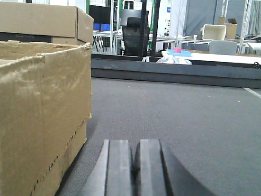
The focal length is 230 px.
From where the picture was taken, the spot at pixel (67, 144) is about three hundred fifty-one millimetres away.
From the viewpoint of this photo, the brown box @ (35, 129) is two hundred thirty-three millimetres away.
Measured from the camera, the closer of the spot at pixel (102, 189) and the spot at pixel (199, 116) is the spot at pixel (102, 189).
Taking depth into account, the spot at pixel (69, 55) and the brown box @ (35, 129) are one hundred twenty-two millimetres apart.
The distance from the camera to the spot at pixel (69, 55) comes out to three hundred sixteen millimetres.
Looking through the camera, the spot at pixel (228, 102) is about seven hundred eighty-nine millimetres away.
